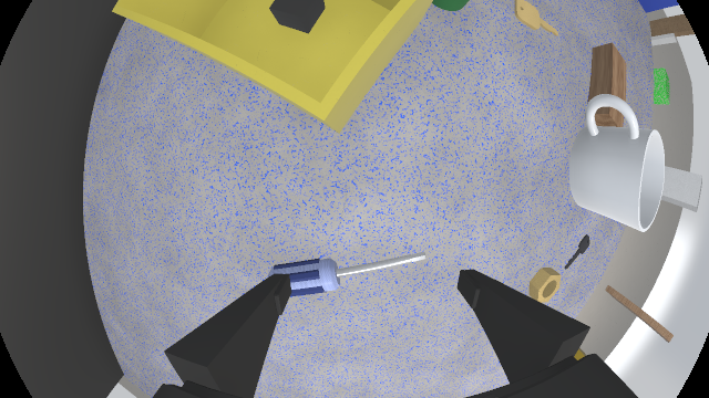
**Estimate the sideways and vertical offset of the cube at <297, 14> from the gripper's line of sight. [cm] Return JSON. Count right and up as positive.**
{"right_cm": -4.3, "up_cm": 14.3}

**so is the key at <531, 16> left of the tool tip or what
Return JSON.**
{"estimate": false}

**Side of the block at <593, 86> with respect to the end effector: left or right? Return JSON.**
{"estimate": "right"}

